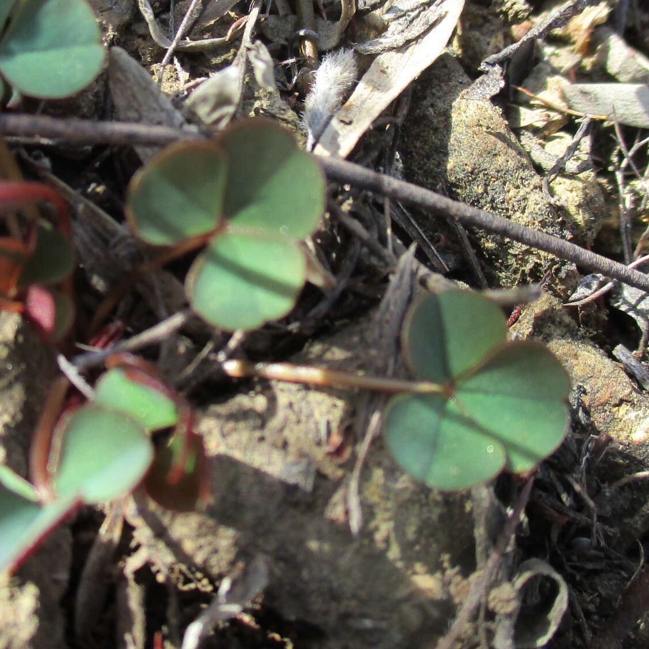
The small green seedling at (459, 395) has a width of 1.2cm.
The reddish stem at (143, 273) and the small green seedling at (459, 395) sit about 2.1cm from each other.
Between the grey stone at (624, 427) and the fuzzy white seed pod at (328, 91), the distance is 3.4cm.
